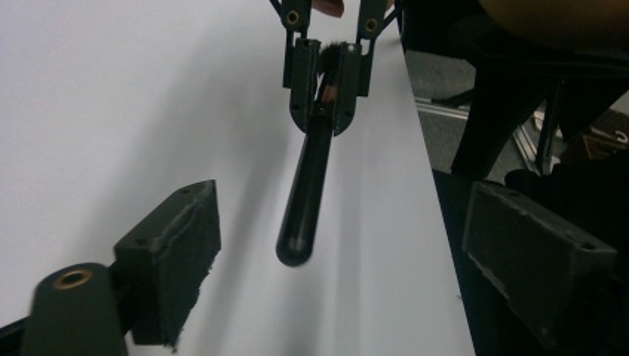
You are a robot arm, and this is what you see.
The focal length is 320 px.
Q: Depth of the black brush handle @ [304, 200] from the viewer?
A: 0.107 meters
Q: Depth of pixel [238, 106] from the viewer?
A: 0.259 meters
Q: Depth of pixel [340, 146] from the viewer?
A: 0.249 meters
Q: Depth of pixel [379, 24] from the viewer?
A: 0.136 meters
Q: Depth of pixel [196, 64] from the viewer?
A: 0.283 meters
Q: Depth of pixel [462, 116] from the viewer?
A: 1.151 meters
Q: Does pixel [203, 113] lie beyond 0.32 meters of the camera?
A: Nope
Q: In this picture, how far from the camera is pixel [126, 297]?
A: 0.063 meters
